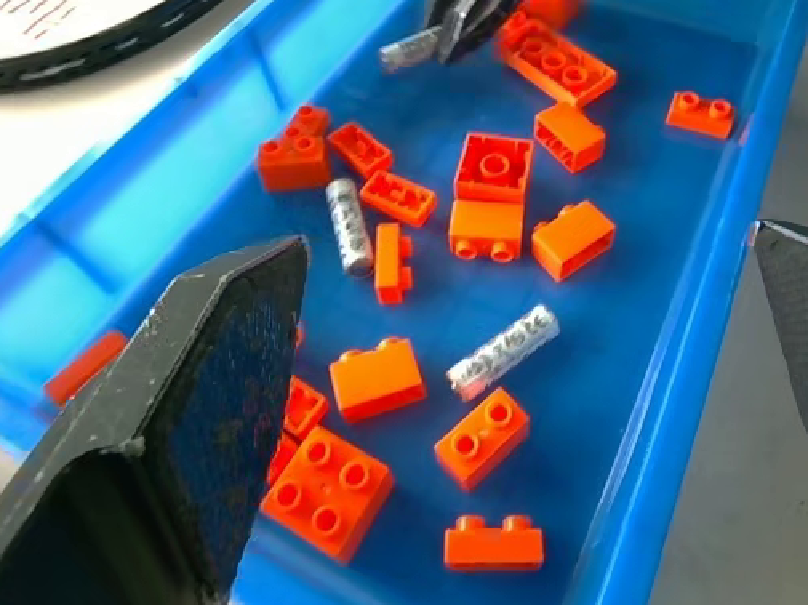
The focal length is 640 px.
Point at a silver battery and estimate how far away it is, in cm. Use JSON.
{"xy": [509, 348], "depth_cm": 22.3}
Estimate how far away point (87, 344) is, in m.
0.243
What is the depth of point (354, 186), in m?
0.277
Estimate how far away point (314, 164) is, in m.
0.274
